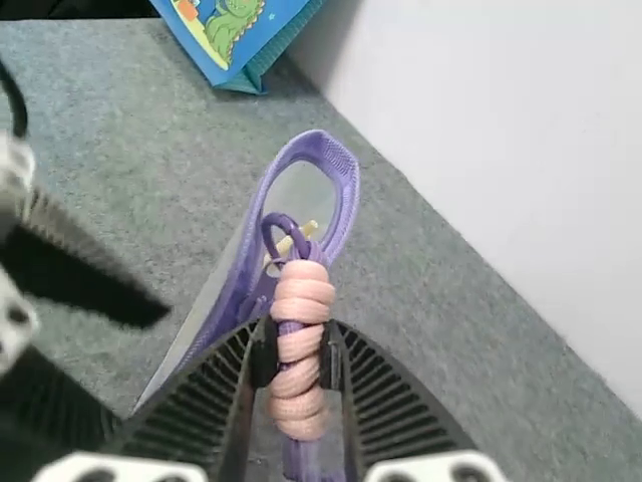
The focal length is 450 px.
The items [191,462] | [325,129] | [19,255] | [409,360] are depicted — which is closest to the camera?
[191,462]

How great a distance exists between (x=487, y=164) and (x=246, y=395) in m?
0.466

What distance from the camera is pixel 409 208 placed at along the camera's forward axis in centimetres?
55.3

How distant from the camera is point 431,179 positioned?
22.14 inches

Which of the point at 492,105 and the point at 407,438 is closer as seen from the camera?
the point at 407,438

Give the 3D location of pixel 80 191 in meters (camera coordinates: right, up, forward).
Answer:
(-0.224, 0.045, 0.407)

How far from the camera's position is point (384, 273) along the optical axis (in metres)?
0.470

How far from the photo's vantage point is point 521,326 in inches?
19.20

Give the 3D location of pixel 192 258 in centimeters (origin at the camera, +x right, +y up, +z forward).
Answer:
(-12.3, -1.5, 40.1)

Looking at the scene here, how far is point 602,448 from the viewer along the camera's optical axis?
42.1 cm

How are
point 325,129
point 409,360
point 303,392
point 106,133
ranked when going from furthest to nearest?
point 325,129
point 106,133
point 409,360
point 303,392

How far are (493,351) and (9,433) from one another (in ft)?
1.415

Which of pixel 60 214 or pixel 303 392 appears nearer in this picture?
pixel 303 392

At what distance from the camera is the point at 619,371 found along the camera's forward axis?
1.524ft

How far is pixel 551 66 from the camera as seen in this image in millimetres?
430

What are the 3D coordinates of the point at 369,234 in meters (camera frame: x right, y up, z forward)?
(0.043, 0.008, 0.500)

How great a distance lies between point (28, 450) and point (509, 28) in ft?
1.630

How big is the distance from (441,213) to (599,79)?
0.219 meters

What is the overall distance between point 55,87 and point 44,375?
479 mm

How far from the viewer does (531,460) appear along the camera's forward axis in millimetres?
388

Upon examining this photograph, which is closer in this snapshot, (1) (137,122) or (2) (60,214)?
(2) (60,214)

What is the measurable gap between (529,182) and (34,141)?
19.34 inches

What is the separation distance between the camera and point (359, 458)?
76mm
